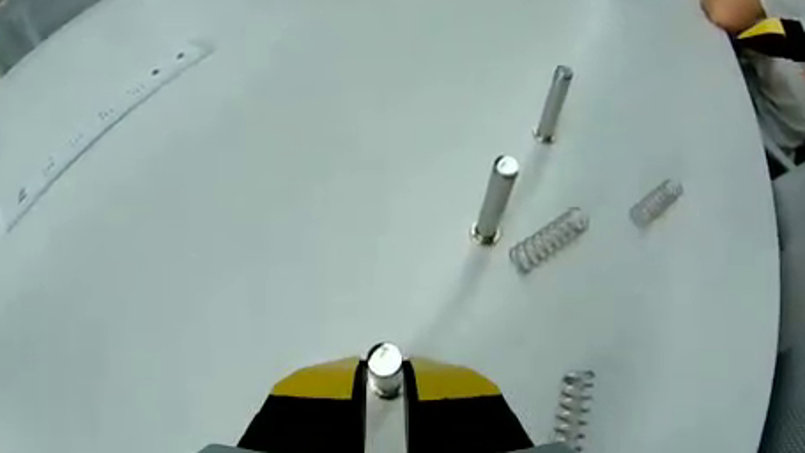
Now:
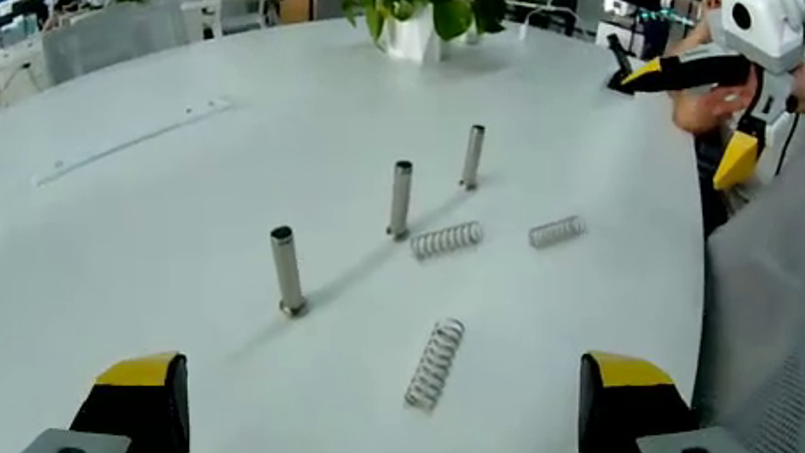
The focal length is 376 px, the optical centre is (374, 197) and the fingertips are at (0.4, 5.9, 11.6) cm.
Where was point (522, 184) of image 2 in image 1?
[602, 129]
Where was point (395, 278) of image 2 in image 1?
[502, 306]
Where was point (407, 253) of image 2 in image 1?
[504, 264]
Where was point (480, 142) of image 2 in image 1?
[564, 92]
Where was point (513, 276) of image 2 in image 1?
[628, 280]
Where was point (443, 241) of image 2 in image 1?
[545, 244]
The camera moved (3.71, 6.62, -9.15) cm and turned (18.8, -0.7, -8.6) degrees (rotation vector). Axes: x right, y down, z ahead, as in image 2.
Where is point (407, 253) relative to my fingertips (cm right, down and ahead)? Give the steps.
Same point in image 1: (504, 264)
Lens distortion: small
Without the rotation = (504, 264) rotated by (-18.8, 0.7, 8.6) degrees = (504, 428)
Shift in y = 428 - 253 = 175 px
Pixels from centre = 428 - 197 = 231 px
Depth = (focal length * move down - pixels from centre * move ahead) / shift = (376 * 6.62 - 231 * (-9.15)) / 175 = (2489.12 - (-2113.65)) / 175 = 4602.77 / 175 = 26.3 cm
Right of the camera = (x - centre x) * depth / focal length = (407 - 374) * 26.3 / 376 = 2.3 cm
Down from the camera = (y - centre y) * depth / focal length = (253 - 197) * 26.3 / 376 = 3.9 cm
Offset = (right, down, depth) - fingertips = (2.3, 3.9, 26.3) - (0.4, 5.9, 11.6) = (1.9, -2.0, 14.7) cm
Would closing now pinch that exact spot? no
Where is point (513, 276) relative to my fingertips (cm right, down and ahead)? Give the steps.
Same point in image 1: (628, 280)
Lens distortion: too large to triangulate
Depth by eye ~ 23.5 cm
Right of the camera ~ 9.3 cm
Down from the camera ~ 5.3 cm
Offset = (right, down, depth) - fingertips = (9.3, 5.3, 23.5) - (0.4, 5.9, 11.6) = (8.9, -0.6, 11.9) cm
Would closing now pinch that exact spot? no
